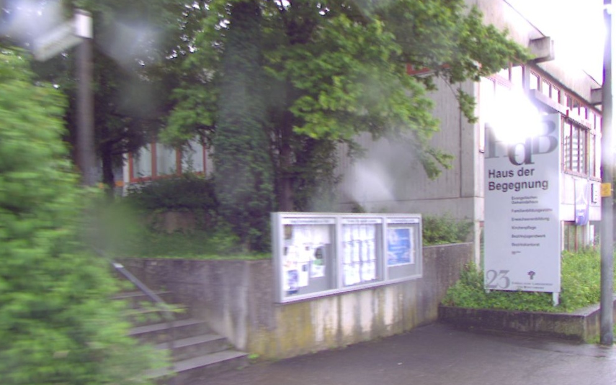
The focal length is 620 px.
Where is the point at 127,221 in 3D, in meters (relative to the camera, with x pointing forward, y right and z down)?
(11.80, -3.52, 0.56)

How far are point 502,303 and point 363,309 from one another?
3.32m

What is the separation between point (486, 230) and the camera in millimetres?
11586

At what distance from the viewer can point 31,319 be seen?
3.36 meters

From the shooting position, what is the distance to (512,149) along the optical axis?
11483mm

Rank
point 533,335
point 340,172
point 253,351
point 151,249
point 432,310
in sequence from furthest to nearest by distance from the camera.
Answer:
point 340,172, point 432,310, point 533,335, point 151,249, point 253,351

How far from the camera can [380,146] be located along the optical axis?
14.7 metres

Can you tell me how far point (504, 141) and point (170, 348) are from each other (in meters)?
7.70

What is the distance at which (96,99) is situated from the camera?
404cm

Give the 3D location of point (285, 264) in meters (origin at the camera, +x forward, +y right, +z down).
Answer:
(7.56, -0.29, 0.86)

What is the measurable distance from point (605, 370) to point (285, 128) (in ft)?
19.3

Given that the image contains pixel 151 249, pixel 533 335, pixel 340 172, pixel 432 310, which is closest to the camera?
pixel 151 249

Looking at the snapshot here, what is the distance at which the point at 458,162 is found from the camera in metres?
13.6

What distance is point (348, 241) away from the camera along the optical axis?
896cm

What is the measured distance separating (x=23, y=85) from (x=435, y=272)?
348 inches

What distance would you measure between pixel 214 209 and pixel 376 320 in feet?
9.95

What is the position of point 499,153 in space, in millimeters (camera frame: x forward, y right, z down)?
(11680, 3477, -654)

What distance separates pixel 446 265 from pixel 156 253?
569 centimetres

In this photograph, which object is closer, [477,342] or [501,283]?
[477,342]

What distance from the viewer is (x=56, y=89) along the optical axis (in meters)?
4.14

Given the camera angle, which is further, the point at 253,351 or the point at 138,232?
the point at 138,232

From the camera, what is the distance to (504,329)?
1067cm

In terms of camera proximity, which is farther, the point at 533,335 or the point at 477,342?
the point at 533,335
